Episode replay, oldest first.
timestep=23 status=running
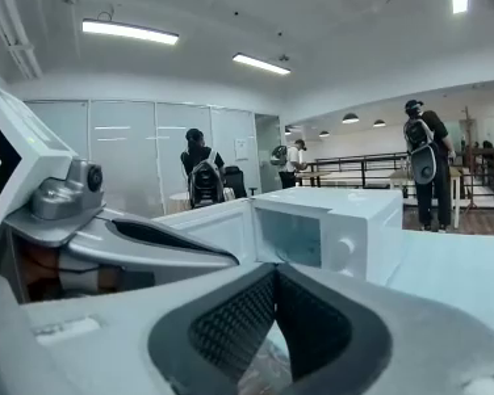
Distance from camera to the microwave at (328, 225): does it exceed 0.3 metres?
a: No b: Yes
b
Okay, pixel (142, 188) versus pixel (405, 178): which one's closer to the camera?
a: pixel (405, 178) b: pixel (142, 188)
a
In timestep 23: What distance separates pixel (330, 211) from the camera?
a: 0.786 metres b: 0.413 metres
b
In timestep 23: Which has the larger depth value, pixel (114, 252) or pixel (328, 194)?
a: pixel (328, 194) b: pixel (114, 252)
a
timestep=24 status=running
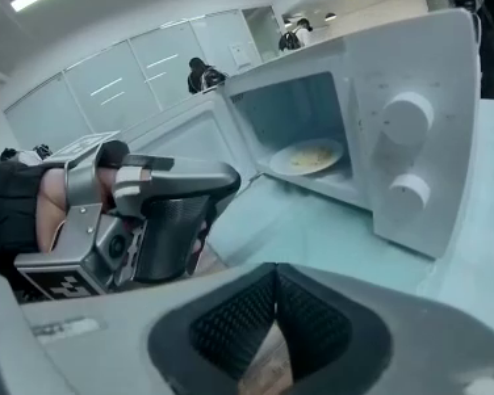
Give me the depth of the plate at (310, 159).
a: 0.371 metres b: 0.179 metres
a
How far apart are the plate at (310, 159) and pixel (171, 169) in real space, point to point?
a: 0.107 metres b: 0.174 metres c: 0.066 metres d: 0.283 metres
d
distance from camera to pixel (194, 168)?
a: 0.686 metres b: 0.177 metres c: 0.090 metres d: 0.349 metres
b
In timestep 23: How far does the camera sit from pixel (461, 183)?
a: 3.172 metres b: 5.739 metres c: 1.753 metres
c
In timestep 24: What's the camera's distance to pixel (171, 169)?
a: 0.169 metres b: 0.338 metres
a
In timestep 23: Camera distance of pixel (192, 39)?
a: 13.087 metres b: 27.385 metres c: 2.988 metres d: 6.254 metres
c
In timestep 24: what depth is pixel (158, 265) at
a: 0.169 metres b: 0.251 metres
a
